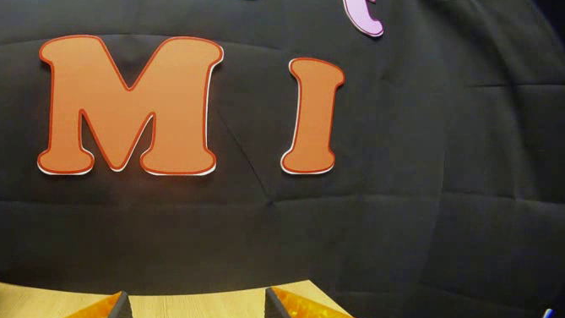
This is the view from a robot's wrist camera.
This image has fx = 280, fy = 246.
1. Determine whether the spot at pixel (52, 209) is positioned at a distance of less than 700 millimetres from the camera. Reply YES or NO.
YES.
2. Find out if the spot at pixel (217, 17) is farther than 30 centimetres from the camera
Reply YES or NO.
YES.
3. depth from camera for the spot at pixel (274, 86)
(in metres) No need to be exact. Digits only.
0.60
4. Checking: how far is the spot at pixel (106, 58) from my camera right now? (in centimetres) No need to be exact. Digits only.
42
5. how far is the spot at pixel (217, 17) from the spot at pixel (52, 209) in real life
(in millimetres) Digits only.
613
